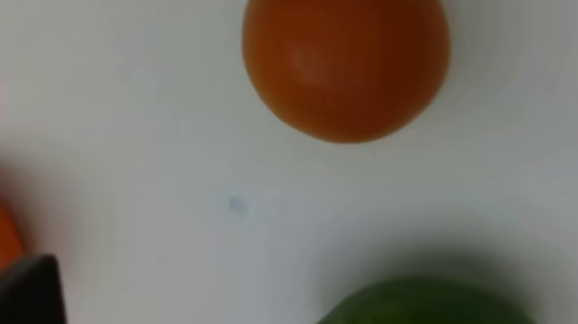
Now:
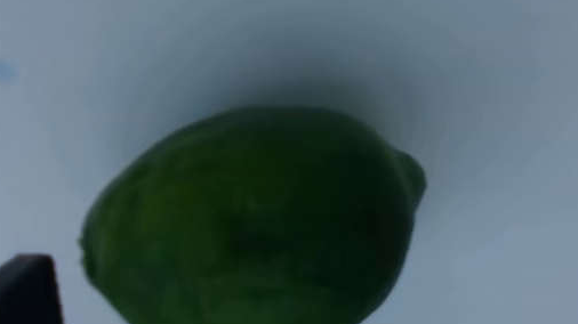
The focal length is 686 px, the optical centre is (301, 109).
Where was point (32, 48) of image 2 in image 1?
[257, 178]
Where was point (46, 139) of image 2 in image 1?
[255, 250]
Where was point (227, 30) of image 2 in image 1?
[416, 190]
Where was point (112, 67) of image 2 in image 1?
[317, 204]
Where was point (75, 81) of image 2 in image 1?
[286, 209]
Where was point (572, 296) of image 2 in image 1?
out of view
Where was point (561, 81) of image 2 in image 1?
out of view
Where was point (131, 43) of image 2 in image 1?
[335, 187]
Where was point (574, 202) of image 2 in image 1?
out of view
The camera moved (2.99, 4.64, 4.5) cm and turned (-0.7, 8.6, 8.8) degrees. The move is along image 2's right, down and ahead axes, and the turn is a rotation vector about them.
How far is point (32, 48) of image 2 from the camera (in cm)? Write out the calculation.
Match in image 1: (257, 178)
Lens distortion: small
Corrected for the turn = (257, 178) rotated by (0.7, -8.6, -8.8) degrees = (163, 185)
Disparity in y = 185 − 48 = 137 px
Pixels from centre = 185 − 109 = 76 px
Depth = (focal length × move down − pixels from centre × move ahead) / disparity = (686 × 4.64 − 76 × 4.5) / 137 = (3183.04 − 342) / 137 = 2841.04 / 137 = 20.7 cm
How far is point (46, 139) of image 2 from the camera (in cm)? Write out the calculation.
Match in image 1: (255, 250)
Lens distortion: small
Corrected for the turn = (255, 250) rotated by (0.7, -8.6, -8.8) degrees = (172, 257)
Disparity in x = 172 − 46 = 126 px
Pixels from centre = 172 − 301 = -129 px
Depth = (focal length × move right − pixels from centre × move ahead) / disparity = (686 × 2.99 − (-129) × 4.5) / 126 = (2051.14 − (-580.5)) / 126 = 2631.64 / 126 = 20.9 cm
